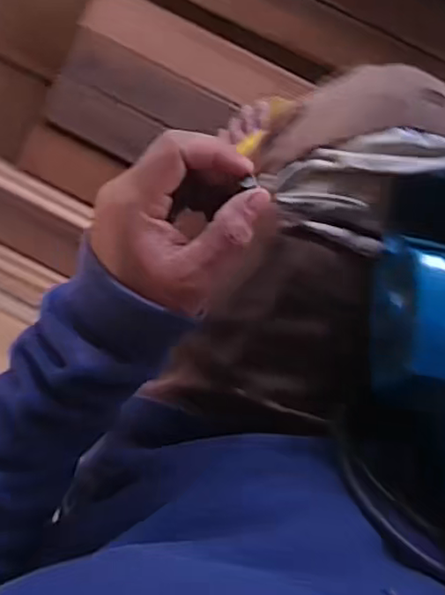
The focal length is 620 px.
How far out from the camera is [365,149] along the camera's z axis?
1.303 ft

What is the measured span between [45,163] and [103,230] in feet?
1.970

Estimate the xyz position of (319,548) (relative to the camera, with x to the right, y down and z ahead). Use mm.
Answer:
(49, 128, 328)

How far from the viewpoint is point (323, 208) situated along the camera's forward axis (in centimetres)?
39.2

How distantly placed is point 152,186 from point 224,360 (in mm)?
142

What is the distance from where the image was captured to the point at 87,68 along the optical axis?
84.2cm

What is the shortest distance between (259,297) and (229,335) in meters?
0.031

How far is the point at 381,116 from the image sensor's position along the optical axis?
0.417 meters

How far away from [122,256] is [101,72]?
62.9 cm

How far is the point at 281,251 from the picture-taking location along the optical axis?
39.4 cm

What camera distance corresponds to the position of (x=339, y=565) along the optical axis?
0.318m

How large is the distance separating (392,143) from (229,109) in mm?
465

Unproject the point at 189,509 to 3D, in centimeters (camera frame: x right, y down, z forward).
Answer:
(-2.0, 11.8, 35.1)

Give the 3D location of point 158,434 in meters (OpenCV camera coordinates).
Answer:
(-0.048, 0.099, 0.450)

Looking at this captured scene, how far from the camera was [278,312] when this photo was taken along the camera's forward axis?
0.399 meters

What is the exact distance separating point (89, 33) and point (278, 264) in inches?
23.60

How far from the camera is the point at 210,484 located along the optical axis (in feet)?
1.222

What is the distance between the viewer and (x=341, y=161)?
0.392 metres

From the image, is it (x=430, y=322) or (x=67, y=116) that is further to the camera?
(x=67, y=116)
